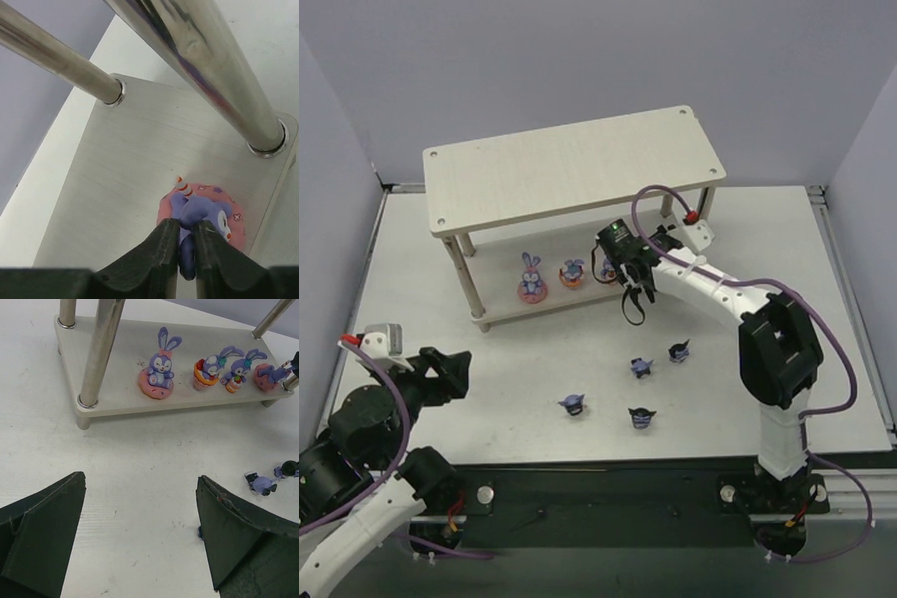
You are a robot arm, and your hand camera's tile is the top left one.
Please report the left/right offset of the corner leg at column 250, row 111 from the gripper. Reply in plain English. The side offset from the fingertips to the corner leg at column 250, row 111 works out to 3.4 cm to the right.
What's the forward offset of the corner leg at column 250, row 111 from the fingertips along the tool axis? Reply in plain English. The remaining forward travel before the fingers are even with the corner leg at column 250, row 111 is 4.1 cm.
